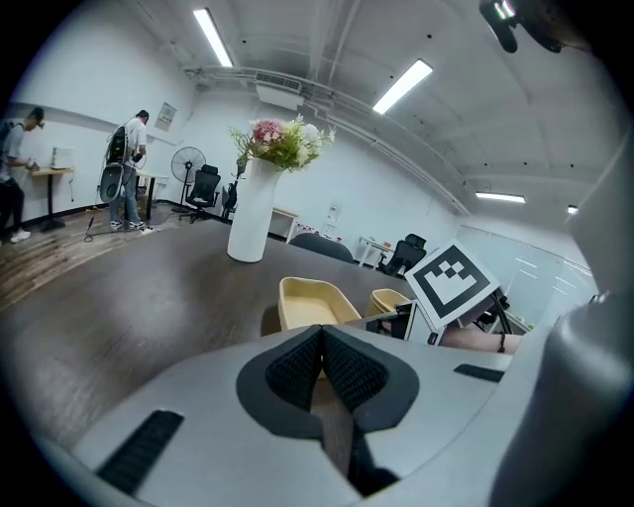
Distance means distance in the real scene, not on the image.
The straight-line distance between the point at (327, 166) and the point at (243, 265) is 3.2 metres.
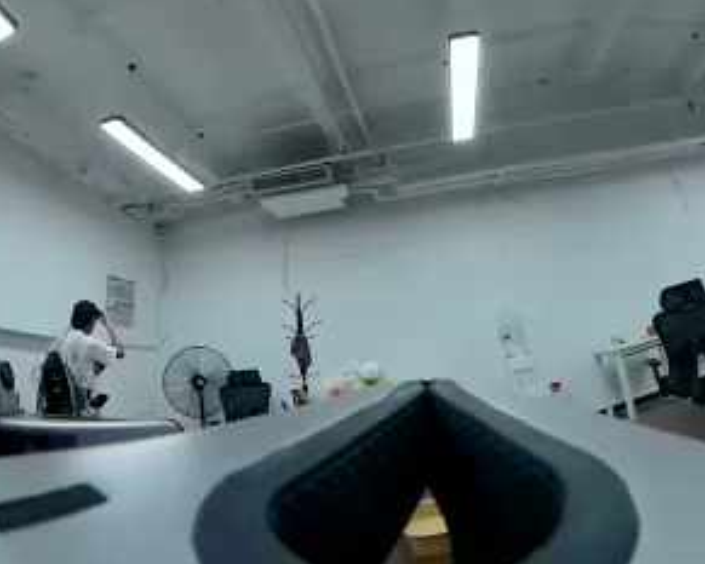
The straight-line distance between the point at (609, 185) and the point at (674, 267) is 1.2 metres.
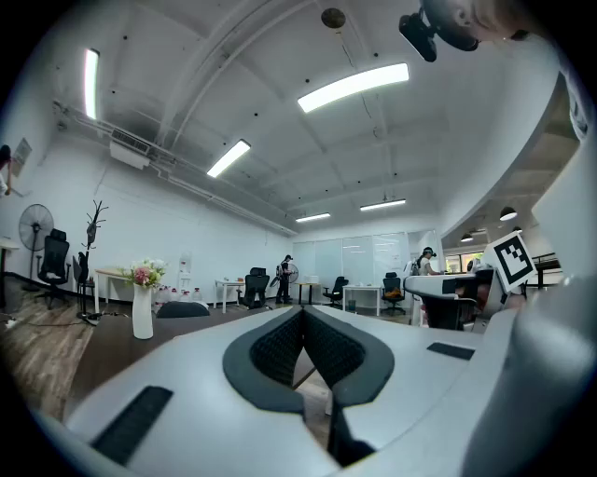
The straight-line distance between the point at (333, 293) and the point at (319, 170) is 3.6 metres.
